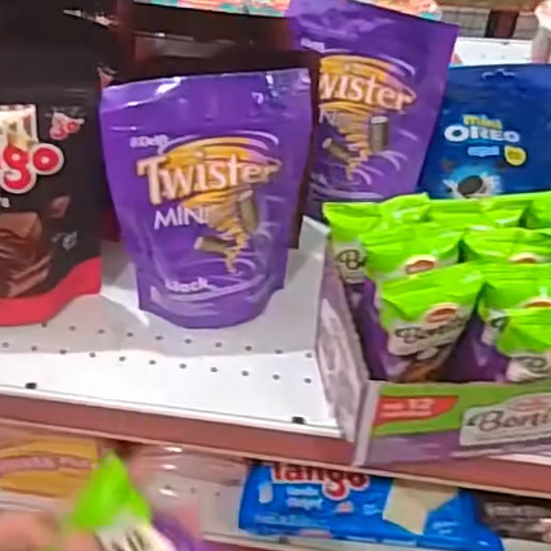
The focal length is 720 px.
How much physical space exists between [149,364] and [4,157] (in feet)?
0.66

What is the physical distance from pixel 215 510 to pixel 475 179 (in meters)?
0.40

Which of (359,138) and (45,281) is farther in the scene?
(359,138)

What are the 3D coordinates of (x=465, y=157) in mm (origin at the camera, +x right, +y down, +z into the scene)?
(167, -106, 647)

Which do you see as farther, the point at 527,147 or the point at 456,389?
the point at 527,147

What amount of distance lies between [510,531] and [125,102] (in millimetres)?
513

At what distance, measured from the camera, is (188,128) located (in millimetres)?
521

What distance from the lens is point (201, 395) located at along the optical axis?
0.57m

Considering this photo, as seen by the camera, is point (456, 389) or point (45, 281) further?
point (45, 281)

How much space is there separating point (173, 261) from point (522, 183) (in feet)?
1.02

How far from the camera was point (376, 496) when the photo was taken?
68.6 centimetres

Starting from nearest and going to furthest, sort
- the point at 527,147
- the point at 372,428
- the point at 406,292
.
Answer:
the point at 406,292
the point at 372,428
the point at 527,147

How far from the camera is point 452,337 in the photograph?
1.578 feet

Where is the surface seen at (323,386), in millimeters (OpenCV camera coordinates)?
(35, 83, 571)

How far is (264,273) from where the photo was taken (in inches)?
23.95

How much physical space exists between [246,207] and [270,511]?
280 mm

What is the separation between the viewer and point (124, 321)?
0.60 m

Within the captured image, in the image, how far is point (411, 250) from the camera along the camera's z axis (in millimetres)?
471

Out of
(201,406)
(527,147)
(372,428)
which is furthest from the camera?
(527,147)

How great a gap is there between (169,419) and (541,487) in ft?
0.93

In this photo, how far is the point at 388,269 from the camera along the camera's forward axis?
47.0 centimetres

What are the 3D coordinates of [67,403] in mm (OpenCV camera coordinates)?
(-163, 99, 565)

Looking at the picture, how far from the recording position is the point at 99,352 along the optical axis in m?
0.58
